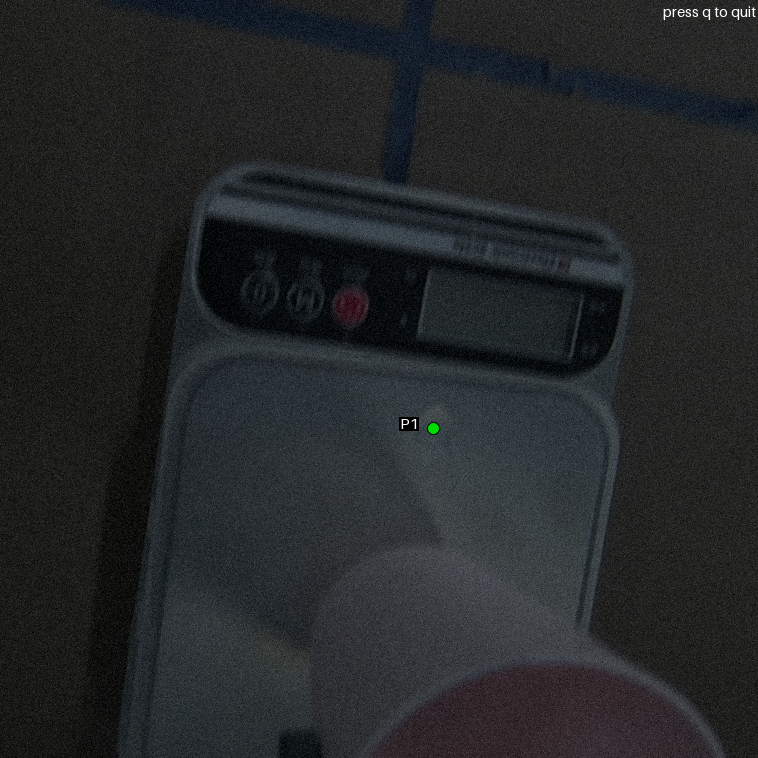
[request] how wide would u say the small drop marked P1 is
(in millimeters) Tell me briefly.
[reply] Looks like 14 millimeters.
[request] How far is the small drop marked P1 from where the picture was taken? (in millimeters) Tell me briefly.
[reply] 228 millimeters, roughly.
